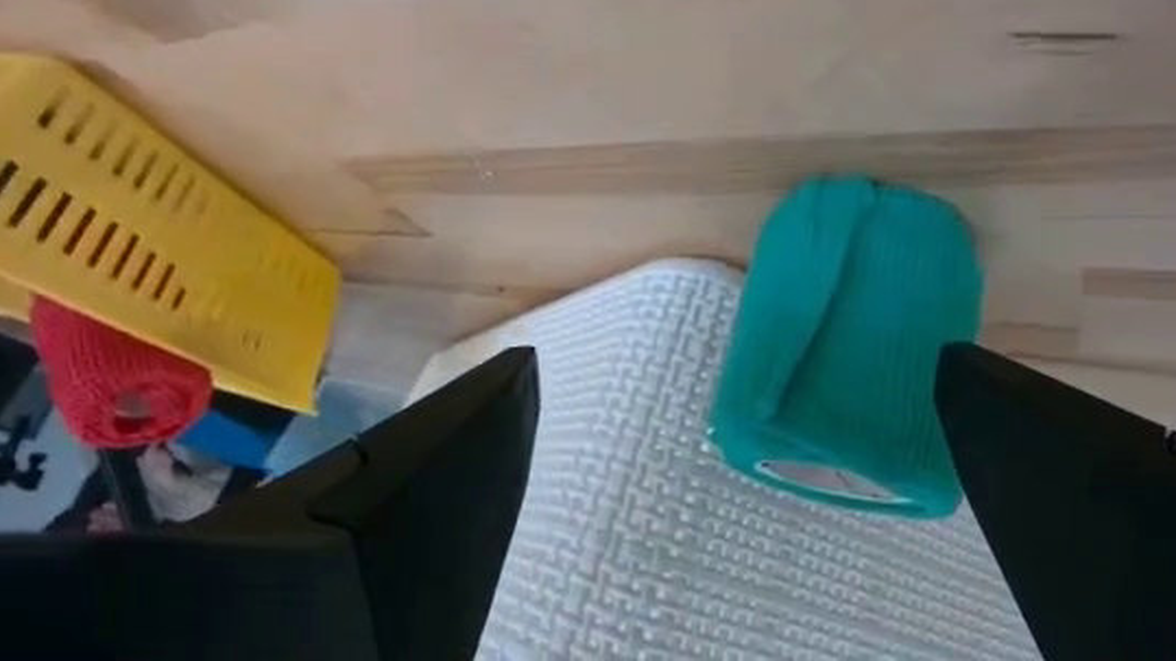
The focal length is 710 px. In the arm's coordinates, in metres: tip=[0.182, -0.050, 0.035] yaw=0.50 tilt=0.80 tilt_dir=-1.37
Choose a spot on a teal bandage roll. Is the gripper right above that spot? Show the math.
Teal bandage roll: pixel (862, 282)
Going straight down, the gripper lands at: (822, 140)
Gap right in the picture ≈ 0.014 m
Gap up in the picture ≈ -0.012 m
Picture right, in the arm's axes = (cos(yaw), sin(yaw)) = (cos(0.50), sin(0.50)) = (0.878, 0.479)
Picture up, in the arm's axes = (-sin(yaw), cos(yaw)) = (-0.479, 0.878)
Move = gap right * picture right + gap up * picture up = 0.014 * (0.878, 0.479) + (-0.012) * (-0.479, 0.878) = (0.018, -0.004) m
Target = tip + move = (0.182, -0.050) + (0.018, -0.004) = (0.200, -0.054) m
Distance to move = sqrt(0.018^2 + (-0.004)^2) = 0.018 m
Lined up (within 0.02 m)? 0.018 < 0.02, so yes
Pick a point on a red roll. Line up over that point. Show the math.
Red roll: pixel (132, 391)
Going straight down, the gripper lands at: (822, 140)
Gap right in the picture ≈ -0.181 m
Gap up in the picture ≈ -0.103 m
Picture right, in the arm's axes = (cos(yaw), sin(yaw)) = (cos(0.50), sin(0.50)) = (0.878, 0.479)
Picture up, in the arm's axes = (-sin(yaw), cos(yaw)) = (-0.479, 0.878)
Move = gap right * picture right + gap up * picture up = -0.181 * (0.878, 0.479) + (-0.103) * (-0.479, 0.878) = (-0.110, -0.177) m
Target = tip + move = (0.182, -0.050) + (-0.110, -0.177) = (0.072, -0.227) m
Distance to move = sqrt((-0.110)^2 + (-0.177)^2) = 0.208 m
Lined up before moving (within 0.02 m)? 0.208 >= 0.02, so no
